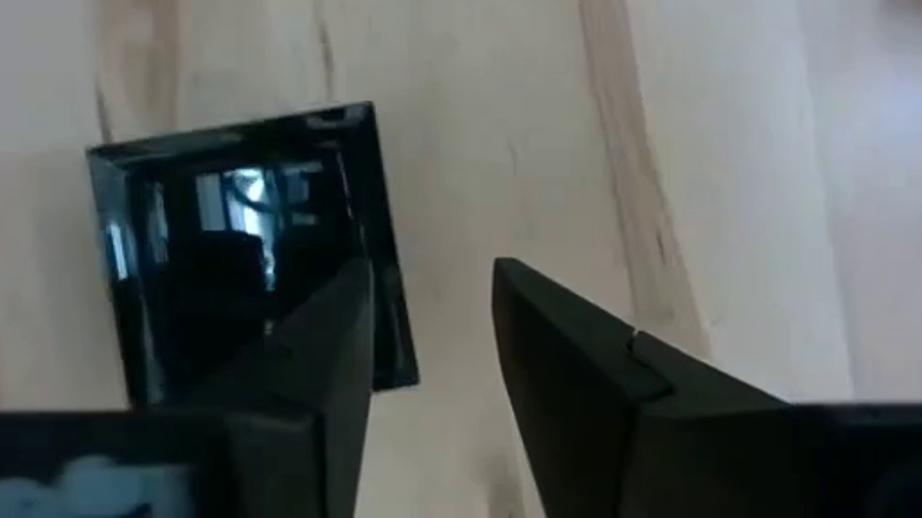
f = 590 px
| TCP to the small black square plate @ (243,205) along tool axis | 2.2 cm. |
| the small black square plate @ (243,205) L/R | Left. |
